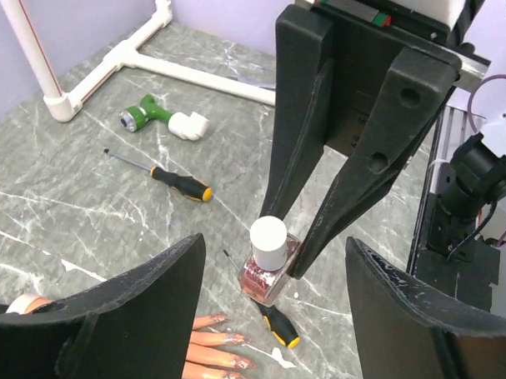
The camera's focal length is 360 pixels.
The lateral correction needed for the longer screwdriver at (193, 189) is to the left.
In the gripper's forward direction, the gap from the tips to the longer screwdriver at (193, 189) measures 26.6 centimeters.
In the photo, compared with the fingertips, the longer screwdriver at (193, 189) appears higher.
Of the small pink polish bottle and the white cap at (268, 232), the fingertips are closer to the white cap.
